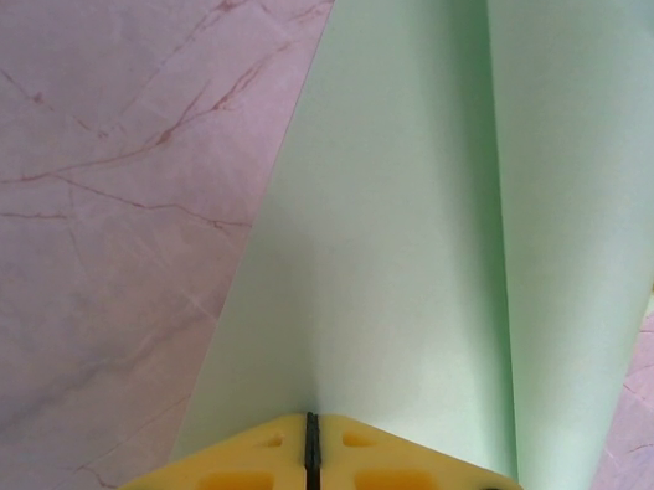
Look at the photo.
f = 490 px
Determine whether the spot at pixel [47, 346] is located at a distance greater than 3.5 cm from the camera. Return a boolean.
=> true
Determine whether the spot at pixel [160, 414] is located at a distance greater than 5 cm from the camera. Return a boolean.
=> true
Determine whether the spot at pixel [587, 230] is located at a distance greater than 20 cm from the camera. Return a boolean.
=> false
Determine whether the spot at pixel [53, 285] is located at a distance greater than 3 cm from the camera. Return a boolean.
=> true
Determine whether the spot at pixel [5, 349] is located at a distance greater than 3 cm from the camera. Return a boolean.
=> true
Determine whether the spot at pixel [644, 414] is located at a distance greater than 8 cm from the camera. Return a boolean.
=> true
